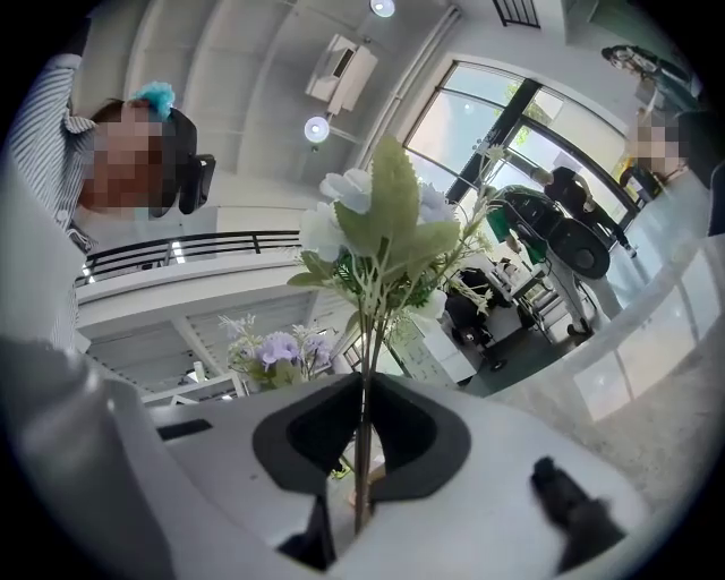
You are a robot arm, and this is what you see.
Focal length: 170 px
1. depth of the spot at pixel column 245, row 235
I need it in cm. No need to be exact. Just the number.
238
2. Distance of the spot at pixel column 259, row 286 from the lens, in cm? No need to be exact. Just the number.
178
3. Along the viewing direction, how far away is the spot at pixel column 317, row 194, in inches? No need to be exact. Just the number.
169
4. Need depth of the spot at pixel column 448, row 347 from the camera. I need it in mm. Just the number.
2666
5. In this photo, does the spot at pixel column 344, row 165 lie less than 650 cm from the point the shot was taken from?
yep
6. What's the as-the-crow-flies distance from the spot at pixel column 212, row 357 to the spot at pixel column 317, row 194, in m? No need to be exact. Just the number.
4.58
